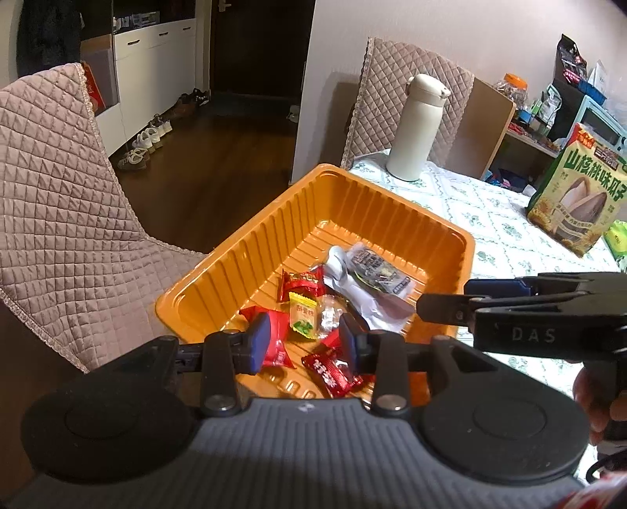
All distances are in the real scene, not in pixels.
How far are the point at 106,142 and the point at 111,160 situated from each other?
0.17 meters

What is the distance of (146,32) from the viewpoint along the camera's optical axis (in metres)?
1.41

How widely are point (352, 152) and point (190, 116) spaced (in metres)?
1.82

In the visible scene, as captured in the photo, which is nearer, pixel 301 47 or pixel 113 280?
pixel 113 280

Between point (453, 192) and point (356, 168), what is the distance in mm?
188

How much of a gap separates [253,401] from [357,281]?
0.23 meters

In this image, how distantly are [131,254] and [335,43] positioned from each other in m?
1.11

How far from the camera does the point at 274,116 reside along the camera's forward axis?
2378 millimetres

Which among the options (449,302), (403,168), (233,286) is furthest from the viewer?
(403,168)

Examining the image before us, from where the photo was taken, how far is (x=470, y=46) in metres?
0.89

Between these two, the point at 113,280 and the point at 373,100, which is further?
the point at 373,100

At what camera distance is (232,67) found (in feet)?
8.02

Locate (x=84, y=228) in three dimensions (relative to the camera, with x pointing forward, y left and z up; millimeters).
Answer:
(512, 491, 44)

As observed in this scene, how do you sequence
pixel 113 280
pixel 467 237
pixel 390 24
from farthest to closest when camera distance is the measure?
1. pixel 390 24
2. pixel 113 280
3. pixel 467 237

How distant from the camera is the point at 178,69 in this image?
201.1 cm

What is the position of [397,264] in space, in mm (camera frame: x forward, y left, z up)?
(346, -113, -20)

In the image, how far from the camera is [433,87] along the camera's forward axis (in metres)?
0.36

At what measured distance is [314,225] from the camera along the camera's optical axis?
1.194ft

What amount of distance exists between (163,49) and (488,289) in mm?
2514

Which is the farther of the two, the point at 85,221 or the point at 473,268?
the point at 85,221

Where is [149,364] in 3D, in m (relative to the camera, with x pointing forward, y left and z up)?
(0.076, 0.048, -0.036)

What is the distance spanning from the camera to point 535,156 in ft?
3.71

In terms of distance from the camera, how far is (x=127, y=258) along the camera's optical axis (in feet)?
2.15
